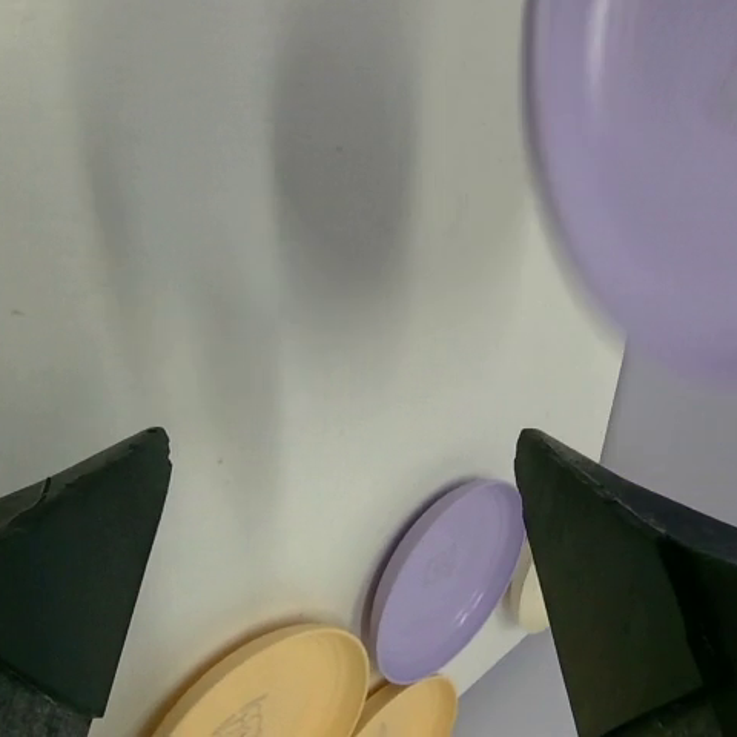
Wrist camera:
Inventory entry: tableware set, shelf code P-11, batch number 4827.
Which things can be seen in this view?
Purple and yellow-orange plates, a pale cream item, a whitish surface and two dark gripper fingers.

How far does the point at (x=694, y=185) sit from the gripper fingertips?
Around 12.8 cm.

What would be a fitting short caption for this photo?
Pastel plates seen between gripper fingers

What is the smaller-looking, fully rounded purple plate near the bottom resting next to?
It is next to the yellow-orange plates.

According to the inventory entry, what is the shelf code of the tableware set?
P-11

